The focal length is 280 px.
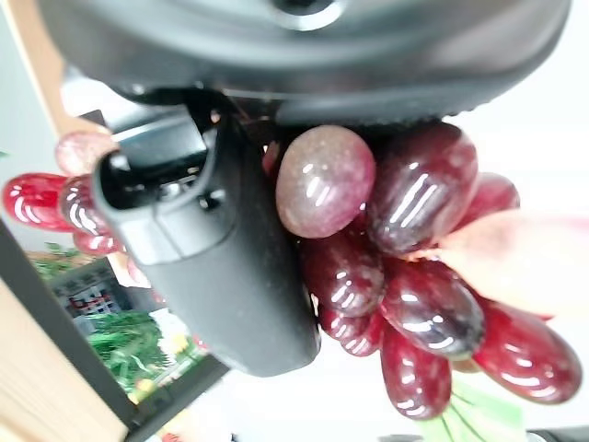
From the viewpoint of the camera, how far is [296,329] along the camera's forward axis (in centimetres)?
8.2

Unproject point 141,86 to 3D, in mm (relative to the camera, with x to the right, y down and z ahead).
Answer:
(-25, -24, 46)

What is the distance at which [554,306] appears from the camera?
0.07m

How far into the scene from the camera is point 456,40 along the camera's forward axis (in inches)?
1.60

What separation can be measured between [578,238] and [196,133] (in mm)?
89

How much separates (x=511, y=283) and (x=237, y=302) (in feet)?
0.23

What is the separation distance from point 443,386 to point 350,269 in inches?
1.94

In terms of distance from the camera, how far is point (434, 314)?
6.8 centimetres

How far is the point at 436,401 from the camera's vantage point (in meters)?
0.08

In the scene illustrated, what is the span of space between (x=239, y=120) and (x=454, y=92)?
42mm

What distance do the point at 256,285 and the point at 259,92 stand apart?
0.04 m

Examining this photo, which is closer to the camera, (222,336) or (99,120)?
(99,120)

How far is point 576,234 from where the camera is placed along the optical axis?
0.07 metres

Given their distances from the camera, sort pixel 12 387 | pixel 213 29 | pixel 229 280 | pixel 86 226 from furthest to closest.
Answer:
pixel 12 387
pixel 86 226
pixel 229 280
pixel 213 29

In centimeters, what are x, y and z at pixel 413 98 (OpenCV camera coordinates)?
(2.3, -2.5, 5.2)

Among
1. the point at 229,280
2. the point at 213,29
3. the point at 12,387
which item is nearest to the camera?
the point at 213,29

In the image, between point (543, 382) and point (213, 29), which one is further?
point (543, 382)

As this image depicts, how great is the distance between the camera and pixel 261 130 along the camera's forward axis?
6.6 cm

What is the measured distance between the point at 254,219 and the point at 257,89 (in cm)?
2.5

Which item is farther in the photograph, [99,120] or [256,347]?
[256,347]

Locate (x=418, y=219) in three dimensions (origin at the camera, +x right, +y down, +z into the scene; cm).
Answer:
(2.9, -0.2, 6.2)

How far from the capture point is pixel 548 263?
0.213ft

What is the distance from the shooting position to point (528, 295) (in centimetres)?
6.9
